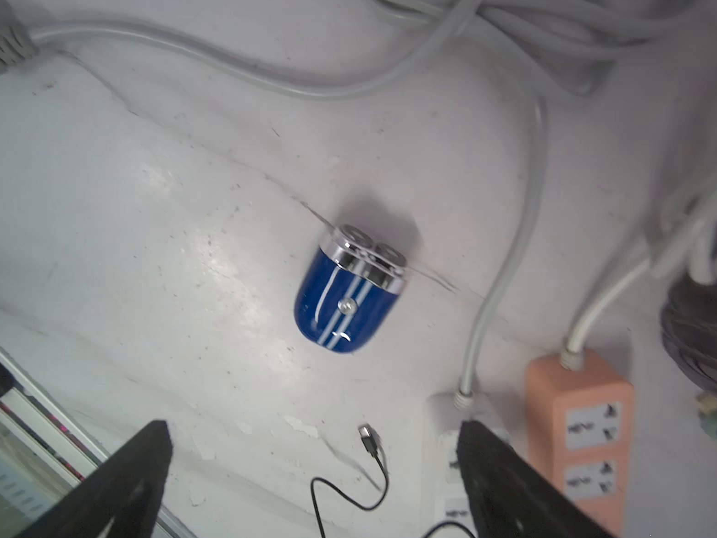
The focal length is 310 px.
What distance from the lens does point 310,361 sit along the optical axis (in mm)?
231

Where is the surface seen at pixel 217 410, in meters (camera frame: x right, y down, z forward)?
(-0.117, 0.109, 0.242)

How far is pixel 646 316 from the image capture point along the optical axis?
238 millimetres

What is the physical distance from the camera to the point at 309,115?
17.1cm

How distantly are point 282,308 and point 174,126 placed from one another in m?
0.125

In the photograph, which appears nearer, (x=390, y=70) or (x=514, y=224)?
(x=390, y=70)

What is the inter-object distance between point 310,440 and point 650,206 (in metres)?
0.279

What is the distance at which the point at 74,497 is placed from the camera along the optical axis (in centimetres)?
5.7

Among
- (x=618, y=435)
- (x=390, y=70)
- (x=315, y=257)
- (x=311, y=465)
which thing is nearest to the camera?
(x=390, y=70)

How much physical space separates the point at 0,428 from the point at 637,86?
0.515 m

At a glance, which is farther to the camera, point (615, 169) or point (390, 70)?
point (615, 169)

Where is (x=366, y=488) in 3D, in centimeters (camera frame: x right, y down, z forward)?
(0.6, 18.5, 28.4)

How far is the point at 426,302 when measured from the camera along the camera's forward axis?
8.67 inches

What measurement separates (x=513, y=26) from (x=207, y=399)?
0.292 m

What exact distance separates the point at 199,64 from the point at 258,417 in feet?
0.775

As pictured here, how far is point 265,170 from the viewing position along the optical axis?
0.588ft

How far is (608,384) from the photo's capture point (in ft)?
0.716

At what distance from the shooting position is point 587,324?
218 mm

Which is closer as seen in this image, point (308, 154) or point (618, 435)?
point (308, 154)

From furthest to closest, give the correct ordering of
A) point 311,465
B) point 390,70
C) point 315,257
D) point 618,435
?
point 311,465, point 618,435, point 315,257, point 390,70

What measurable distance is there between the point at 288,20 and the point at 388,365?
0.697ft

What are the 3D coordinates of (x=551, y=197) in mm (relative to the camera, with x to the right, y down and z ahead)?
(113, -40, 200)

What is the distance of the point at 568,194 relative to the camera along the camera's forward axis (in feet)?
0.657
